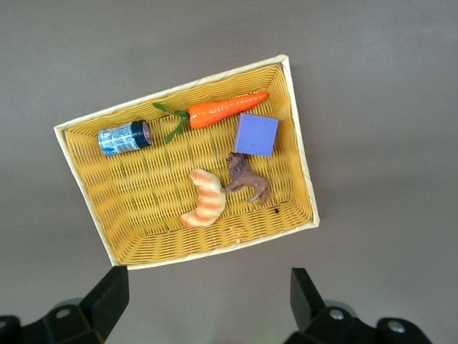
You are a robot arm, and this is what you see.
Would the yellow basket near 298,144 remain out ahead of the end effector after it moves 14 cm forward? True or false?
true
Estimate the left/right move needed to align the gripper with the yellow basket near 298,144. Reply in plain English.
Probably 12.3 cm to the right.
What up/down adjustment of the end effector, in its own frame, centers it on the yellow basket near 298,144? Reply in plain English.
Estimate: 7.3 cm up.
